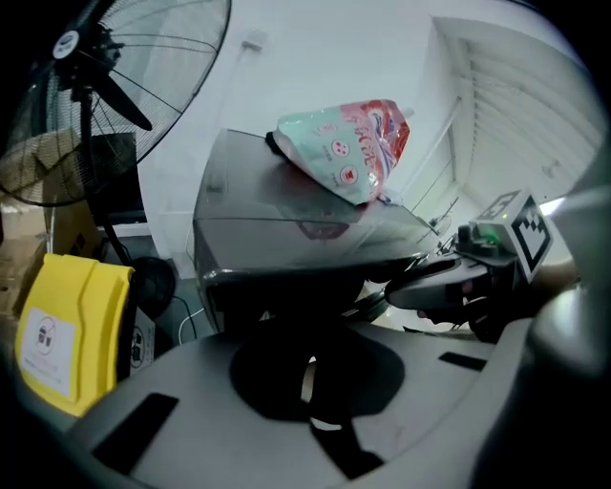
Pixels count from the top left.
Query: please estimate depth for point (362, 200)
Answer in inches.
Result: about 7.0 inches
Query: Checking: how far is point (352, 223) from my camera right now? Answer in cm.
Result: about 14.2 centimeters
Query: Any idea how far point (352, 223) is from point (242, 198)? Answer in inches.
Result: about 4.1 inches
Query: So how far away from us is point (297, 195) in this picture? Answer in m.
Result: about 0.137 meters
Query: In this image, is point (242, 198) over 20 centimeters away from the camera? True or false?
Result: false
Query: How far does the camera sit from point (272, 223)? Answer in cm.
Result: about 10.0 centimeters
